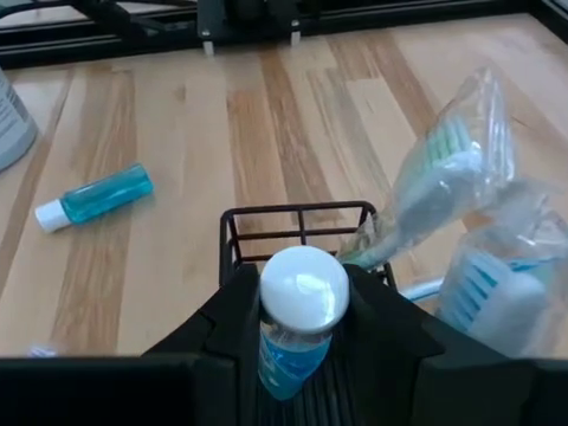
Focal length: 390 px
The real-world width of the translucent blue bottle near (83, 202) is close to 2.6 centimetres.
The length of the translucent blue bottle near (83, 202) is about 9.1 centimetres.
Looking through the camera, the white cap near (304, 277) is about 9.4 centimetres away.
